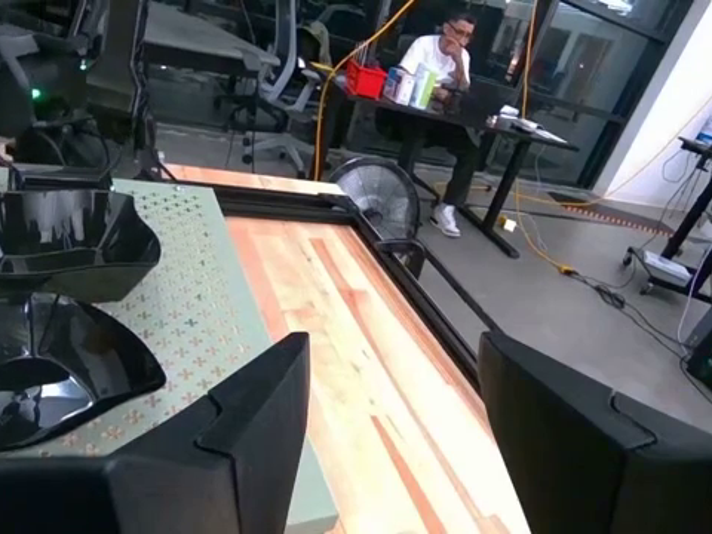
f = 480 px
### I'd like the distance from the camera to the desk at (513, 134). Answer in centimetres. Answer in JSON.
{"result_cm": 305.8}

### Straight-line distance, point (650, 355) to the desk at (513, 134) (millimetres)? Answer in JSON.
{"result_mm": 1535}

